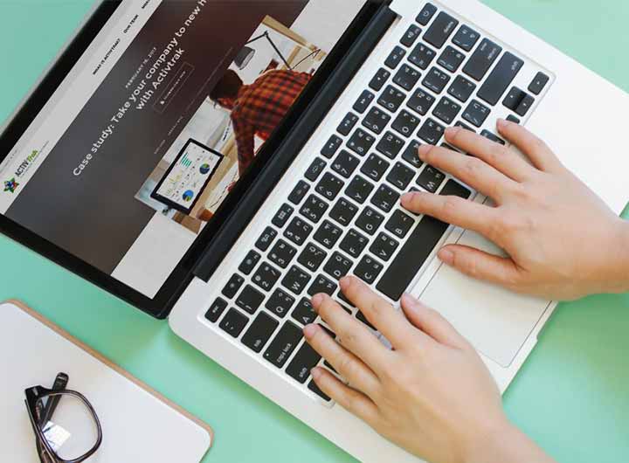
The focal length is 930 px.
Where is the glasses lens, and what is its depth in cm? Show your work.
Pixel: (70, 427)
Endpoints: (63, 394), (76, 458)
Span in the image = sqrt((76 - 63)^2 + (458 - 394)^2) = 65 px
Actual span ≈ 4.6 cm
Distance from the camera = focal length * actual span / span in the image = 930 * 4.6 / 65 = 65.8 cm
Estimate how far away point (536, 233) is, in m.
0.622
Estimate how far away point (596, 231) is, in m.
0.624
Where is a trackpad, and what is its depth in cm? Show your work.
Pixel: (485, 308)
Endpoints: (439, 270), (523, 342)
Span in the image = sqrt((523 - 439)^2 + (342 - 270)^2) = 111 px
Actual span ≈ 7.5 cm
Distance from the camera = focal length * actual span / span in the image = 930 * 7.5 / 111 = 62.8 cm
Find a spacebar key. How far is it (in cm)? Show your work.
Pixel: (417, 249)
Endpoints: (386, 295), (460, 185)
Span in the image = sqrt((460 - 386)^2 + (295 - 185)^2) = 133 px
Actual span ≈ 9.0 cm
Distance from the camera = focal length * actual span / span in the image = 930 * 9.0 / 133 = 62.9 cm
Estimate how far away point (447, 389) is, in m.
0.609
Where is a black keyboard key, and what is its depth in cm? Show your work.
Pixel: (500, 78)
Endpoints: (484, 100), (515, 56)
Span in the image = sqrt((515 - 484)^2 + (100 - 56)^2) = 54 px
Actual span ≈ 3.8 cm
Distance from the camera = focal length * actual span / span in the image = 930 * 3.8 / 54 = 65.4 cm
